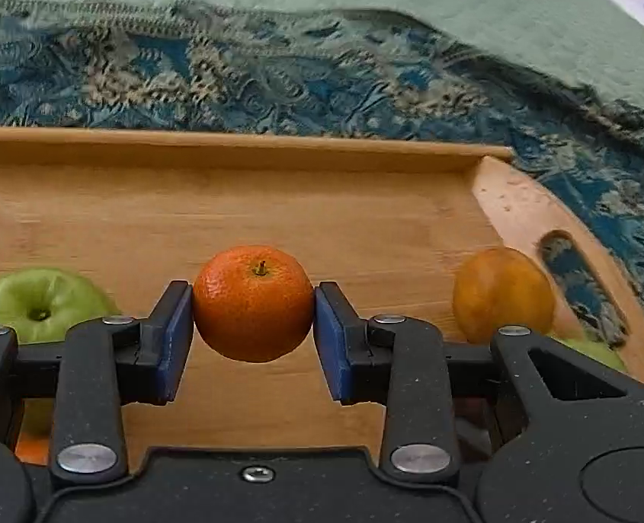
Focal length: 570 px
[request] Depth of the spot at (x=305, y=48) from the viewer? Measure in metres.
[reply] 0.441 metres from the camera.
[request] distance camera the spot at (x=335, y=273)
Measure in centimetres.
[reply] Around 27.4 centimetres.
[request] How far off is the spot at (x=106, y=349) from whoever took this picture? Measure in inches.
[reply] I'd estimate 3.6 inches.
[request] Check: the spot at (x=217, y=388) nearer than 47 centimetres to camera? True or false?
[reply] true
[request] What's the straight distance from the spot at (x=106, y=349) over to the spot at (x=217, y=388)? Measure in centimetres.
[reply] Around 13.0 centimetres.
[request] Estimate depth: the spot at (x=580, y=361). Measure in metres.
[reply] Its depth is about 0.093 metres.
